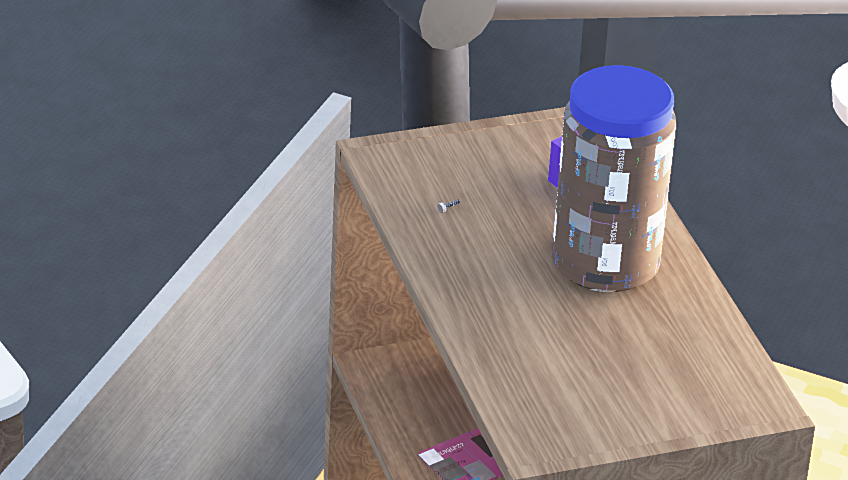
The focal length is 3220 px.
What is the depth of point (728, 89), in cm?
491.5
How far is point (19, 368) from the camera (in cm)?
356.4
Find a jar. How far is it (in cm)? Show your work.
Location: (614, 178)
Opposite edges: (602, 291), (625, 66)
Size in the image = sqrt((625 - 602)^2 + (291 - 66)^2) = 226 px
Physical size ≈ 15.9 cm
Distance = focal length * physical size / size in the image = 3220 * 15.9 / 226 = 226.5 cm
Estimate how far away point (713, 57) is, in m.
4.985
